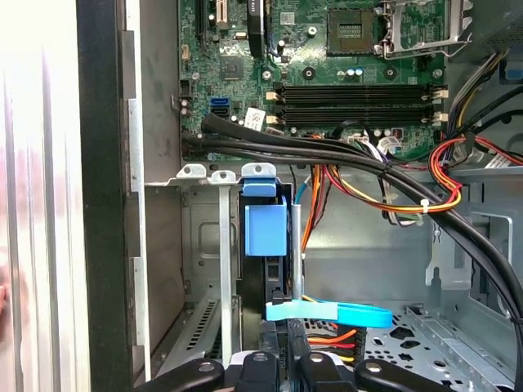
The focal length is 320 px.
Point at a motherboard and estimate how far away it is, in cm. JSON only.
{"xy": [289, 67], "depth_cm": 29.8}
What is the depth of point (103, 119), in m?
0.148
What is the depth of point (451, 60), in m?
0.301
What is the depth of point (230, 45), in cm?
29.9
